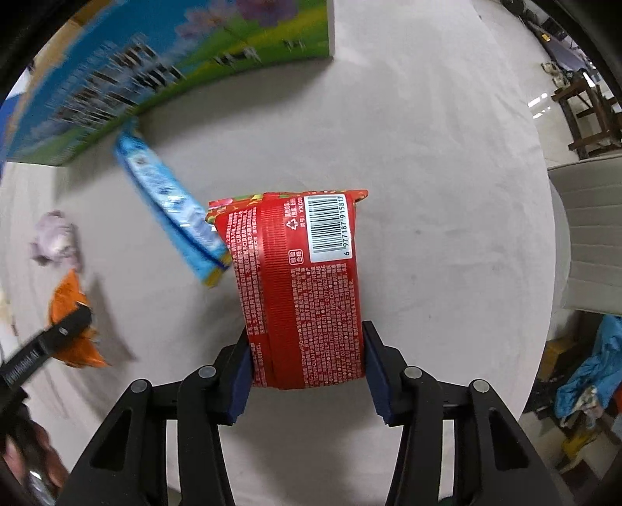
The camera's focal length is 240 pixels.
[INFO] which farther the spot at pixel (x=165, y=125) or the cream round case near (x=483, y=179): not in view
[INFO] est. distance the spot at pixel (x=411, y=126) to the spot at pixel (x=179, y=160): 14.5 cm
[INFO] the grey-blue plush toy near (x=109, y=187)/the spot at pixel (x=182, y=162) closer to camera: not in view
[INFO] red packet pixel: (x=304, y=287)
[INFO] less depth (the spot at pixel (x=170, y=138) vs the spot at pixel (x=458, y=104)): the spot at pixel (x=458, y=104)
